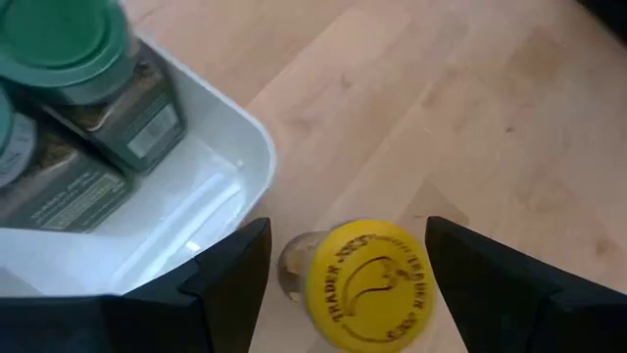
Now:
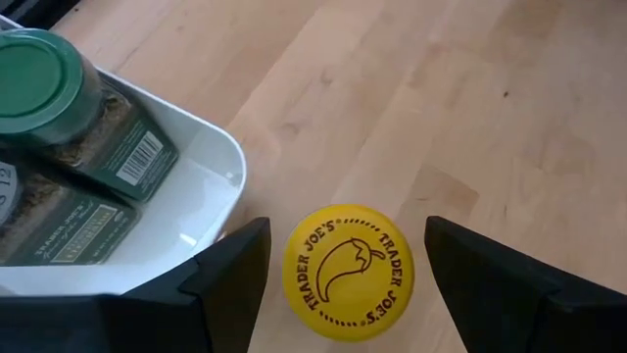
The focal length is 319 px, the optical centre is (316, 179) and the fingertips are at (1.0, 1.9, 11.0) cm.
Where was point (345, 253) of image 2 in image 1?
[374, 270]
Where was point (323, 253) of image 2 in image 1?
[353, 267]
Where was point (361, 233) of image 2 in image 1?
[392, 252]
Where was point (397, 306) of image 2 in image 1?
[415, 328]
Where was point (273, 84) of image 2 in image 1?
[294, 77]
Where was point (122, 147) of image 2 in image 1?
[141, 118]
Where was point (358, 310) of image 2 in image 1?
[379, 327]
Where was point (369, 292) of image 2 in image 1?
[392, 311]
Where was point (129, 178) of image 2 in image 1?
[138, 151]
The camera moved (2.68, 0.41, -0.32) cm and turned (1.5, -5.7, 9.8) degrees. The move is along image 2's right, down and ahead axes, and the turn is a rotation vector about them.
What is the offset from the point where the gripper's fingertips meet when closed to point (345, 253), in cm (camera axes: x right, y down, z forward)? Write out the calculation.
In image 1: (374, 270)
Lens distortion: small
With the camera's turn undone = (374, 270) rotated by (-1.5, 5.7, -9.8) degrees = (424, 267)
Shift in x = 424 - 345 = 79 px
Pixels from centre = 424 - 316 = 108 px
Depth = (focal length * move right - pixels from centre * move ahead) / shift = (319 * 2.68 - 108 * (-0.32)) / 79 = (854.92 - (-34.56)) / 79 = 889.48 / 79 = 11.3 cm
Right of the camera = (x - centre x) * depth / focal length = (345 - 316) * 11.3 / 319 = 1.0 cm
Down from the camera = (y - centre y) * depth / focal length = (253 - 179) * 11.3 / 319 = 2.6 cm
Offset = (right, down, depth) - fingertips = (1.0, 2.6, 11.3) - (1.0, 1.9, 11.0) = (0.0, 0.7, 0.3) cm
Would the fingertips close on that exact spot? yes
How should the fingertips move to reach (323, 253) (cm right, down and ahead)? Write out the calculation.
In image 1: (353, 267)
Lens distortion: small
With the camera's turn undone = (353, 267) rotated by (-1.5, 5.7, -9.8) degrees = (402, 267)
Shift in x = 402 - 323 = 79 px
Pixels from centre = 402 - 316 = 86 px
Depth = (focal length * move right - pixels from centre * move ahead) / shift = (319 * 2.68 - 86 * (-0.32)) / 79 = (854.92 - (-27.52)) / 79 = 882.44 / 79 = 11.2 cm
Right of the camera = (x - centre x) * depth / focal length = (323 - 316) * 11.2 / 319 = 0.2 cm
Down from the camera = (y - centre y) * depth / focal length = (253 - 179) * 11.2 / 319 = 2.6 cm
Offset = (right, down, depth) - fingertips = (0.2, 2.6, 11.2) - (1.0, 1.9, 11.0) = (-0.8, 0.7, 0.2) cm
Would the fingertips close on that exact spot? yes
